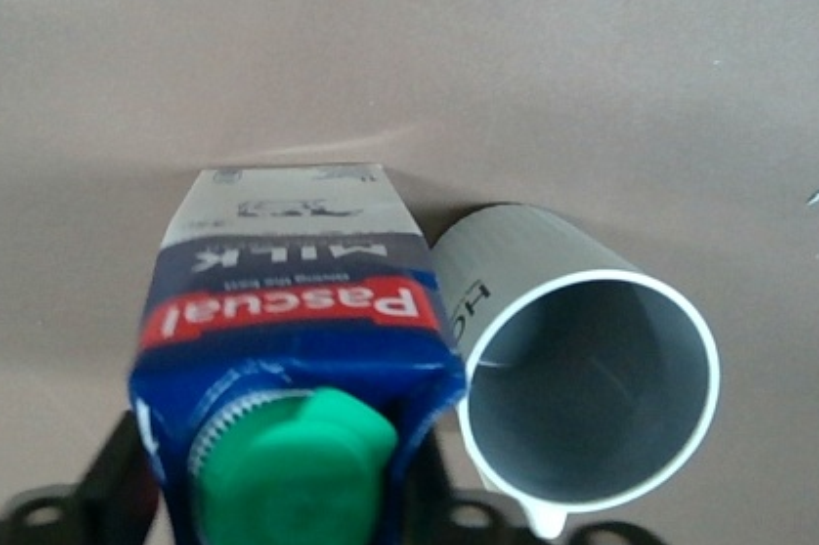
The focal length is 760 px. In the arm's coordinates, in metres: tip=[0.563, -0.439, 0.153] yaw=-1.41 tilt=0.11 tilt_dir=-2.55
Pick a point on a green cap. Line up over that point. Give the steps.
Green cap: at (288, 479)
Where the gripper would land: (275, 480)
Gap right in the picture ≈ 0.003 m
Gap up in the picture ≈ 0.021 m
Picture right, in the arm's axes = (cos(yaw), sin(yaw)) = (cos(-1.41), sin(-1.41)) = (0.160, -0.987)
Picture up, in the arm's axes = (-sin(yaw), cos(yaw)) = (0.987, 0.160)
Move = gap right · picture right + gap up · picture up = 0.003 · (0.160, -0.987) + 0.021 · (0.987, 0.160) = (0.021, 0.000) m
Target = tip + move = (0.563, -0.439) + (0.021, 0.000) = (0.584, -0.439) m
Distance to move = √(0.021² + 0.000²) = 0.021 m
Lined up before the move (within 0.02 m)? 0.021 ≥ 0.02, so no
